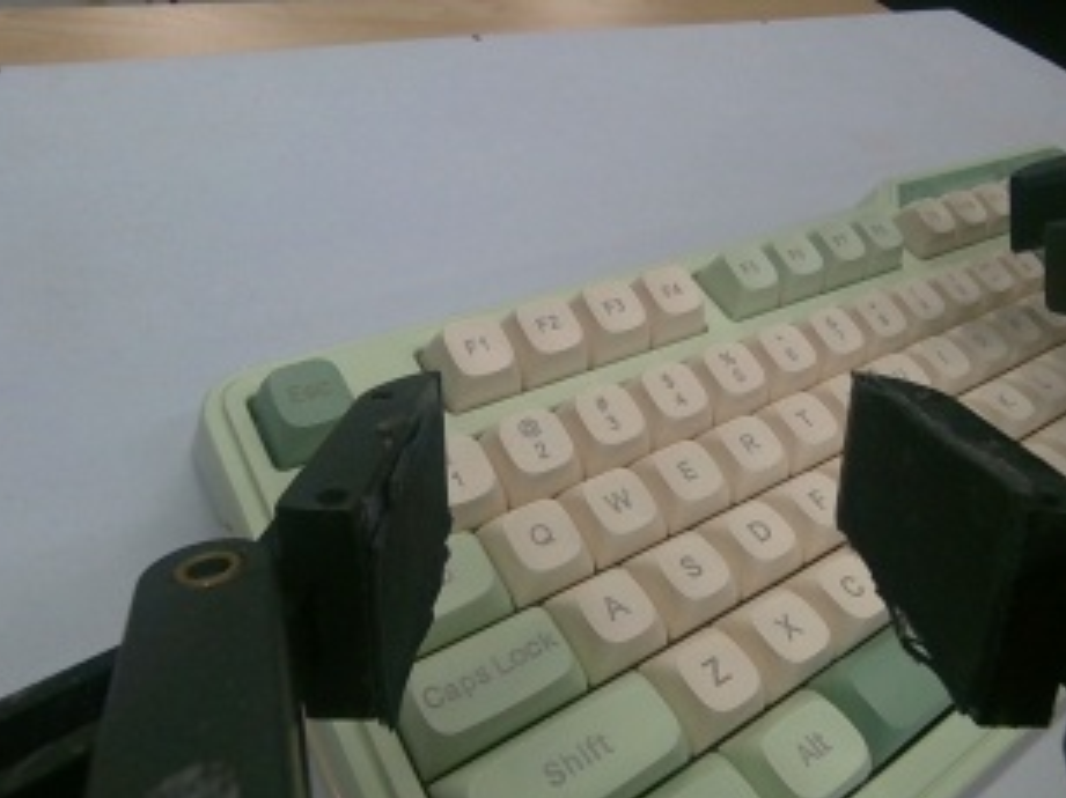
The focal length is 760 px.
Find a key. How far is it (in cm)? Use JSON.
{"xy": [484, 685], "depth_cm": 12.4}
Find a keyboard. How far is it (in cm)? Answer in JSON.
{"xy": [668, 685], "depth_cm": 13.2}
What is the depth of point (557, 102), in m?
0.336
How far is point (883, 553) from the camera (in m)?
0.093
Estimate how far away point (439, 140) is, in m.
0.296
